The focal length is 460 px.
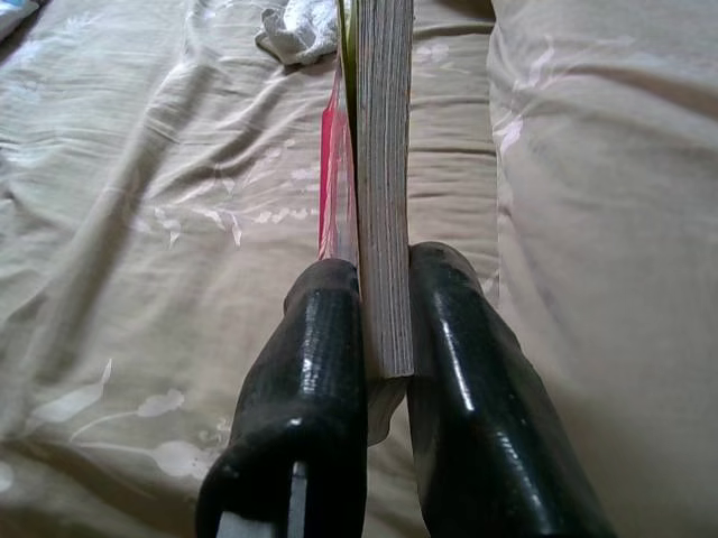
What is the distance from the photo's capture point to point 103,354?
0.331m

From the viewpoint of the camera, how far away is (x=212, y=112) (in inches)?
19.75

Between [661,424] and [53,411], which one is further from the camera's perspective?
[53,411]

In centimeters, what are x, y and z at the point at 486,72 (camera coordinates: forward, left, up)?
(49.8, -14.7, 21.8)

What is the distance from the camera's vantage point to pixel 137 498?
288 mm

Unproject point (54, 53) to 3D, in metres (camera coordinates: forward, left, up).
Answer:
(0.593, 0.398, 0.283)

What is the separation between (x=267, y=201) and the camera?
16.58 inches

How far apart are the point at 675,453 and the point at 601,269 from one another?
3.57 inches

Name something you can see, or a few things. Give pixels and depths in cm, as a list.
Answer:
- comic book (380, 168): 8.4 cm

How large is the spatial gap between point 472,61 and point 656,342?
41.4 centimetres

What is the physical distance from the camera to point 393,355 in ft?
0.262

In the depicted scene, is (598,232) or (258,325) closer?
(598,232)

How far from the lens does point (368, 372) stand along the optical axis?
3.16 inches

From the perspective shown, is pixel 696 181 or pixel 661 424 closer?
pixel 661 424

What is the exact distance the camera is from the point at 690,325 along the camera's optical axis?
0.650 feet

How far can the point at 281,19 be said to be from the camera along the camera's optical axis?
21.16 inches

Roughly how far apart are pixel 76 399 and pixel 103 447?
1.66 inches

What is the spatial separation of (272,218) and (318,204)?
0.044m
